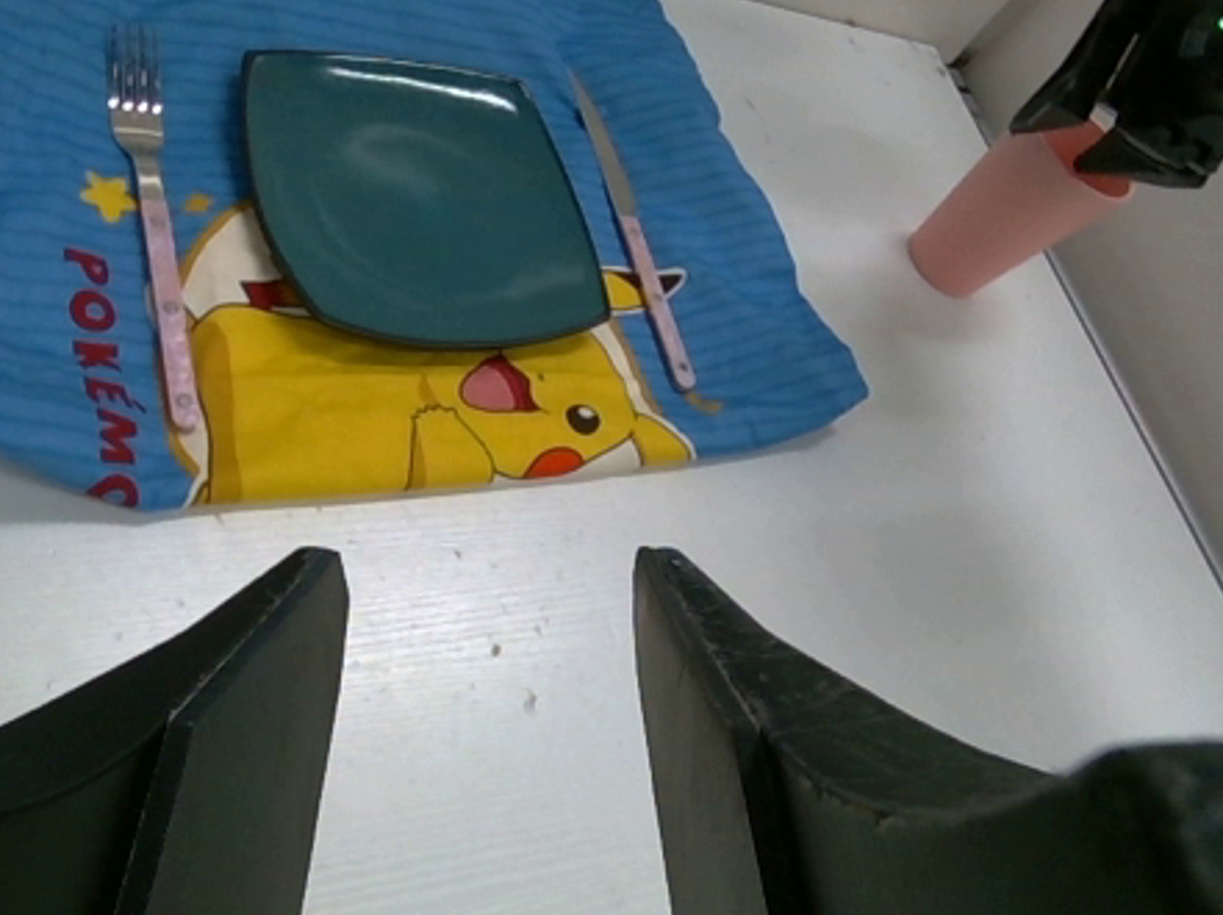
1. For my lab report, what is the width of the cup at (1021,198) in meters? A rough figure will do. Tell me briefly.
Somewhere near 0.07 metres.
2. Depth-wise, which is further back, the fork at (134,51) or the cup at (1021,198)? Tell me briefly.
The cup, I'd say.
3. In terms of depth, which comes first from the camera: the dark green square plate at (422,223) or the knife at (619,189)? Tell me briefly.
Looks like the dark green square plate.
